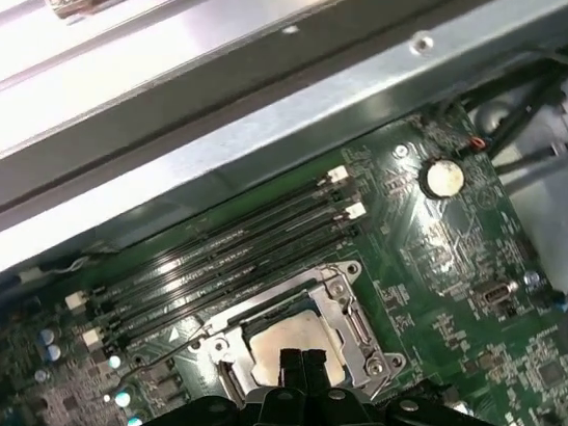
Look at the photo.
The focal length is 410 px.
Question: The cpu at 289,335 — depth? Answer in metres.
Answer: About 0.22 m

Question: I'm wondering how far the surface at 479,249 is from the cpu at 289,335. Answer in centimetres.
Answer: About 11 cm

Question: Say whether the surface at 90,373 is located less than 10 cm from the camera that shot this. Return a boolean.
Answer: False

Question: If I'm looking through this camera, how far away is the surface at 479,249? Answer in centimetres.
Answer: About 23 cm

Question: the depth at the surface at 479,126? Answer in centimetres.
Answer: About 25 cm

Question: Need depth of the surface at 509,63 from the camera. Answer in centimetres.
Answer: About 23 cm

